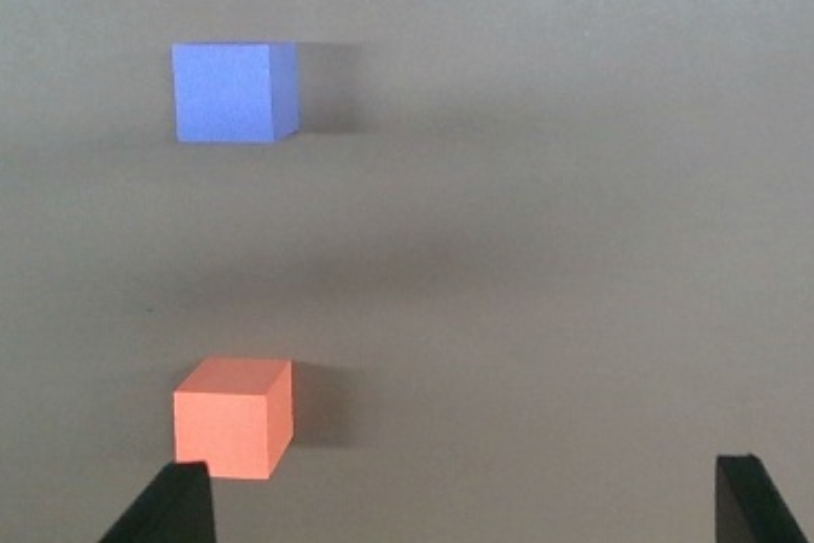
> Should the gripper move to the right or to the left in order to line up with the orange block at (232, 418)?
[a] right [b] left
b
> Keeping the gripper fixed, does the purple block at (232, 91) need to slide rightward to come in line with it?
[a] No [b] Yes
b
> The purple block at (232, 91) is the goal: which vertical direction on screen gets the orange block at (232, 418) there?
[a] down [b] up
b
